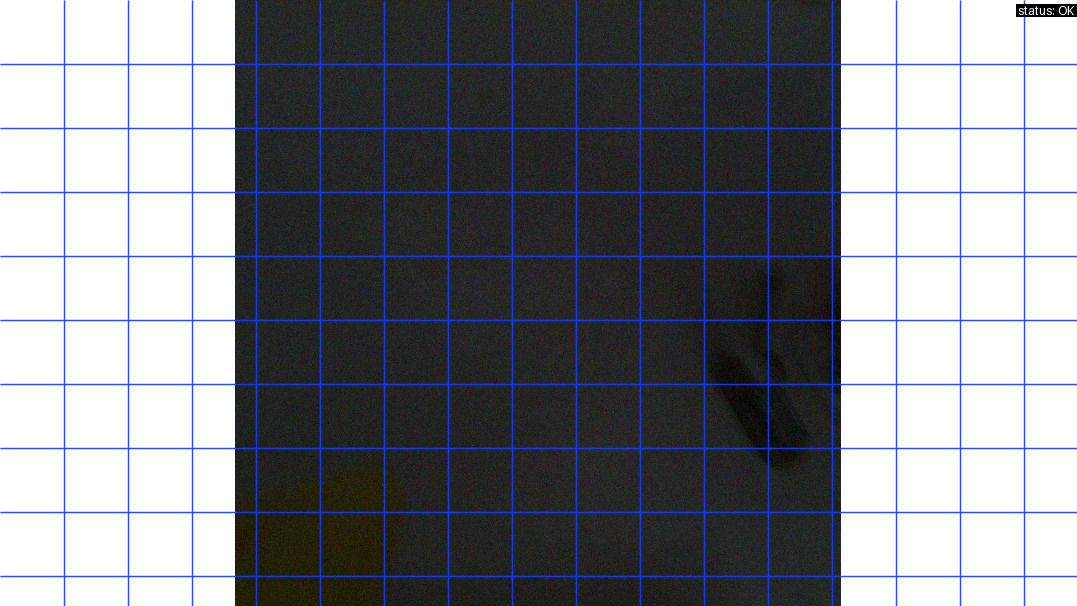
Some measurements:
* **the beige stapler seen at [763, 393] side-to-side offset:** 7.7 centimetres right
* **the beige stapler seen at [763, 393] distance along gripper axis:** 14.7 centimetres
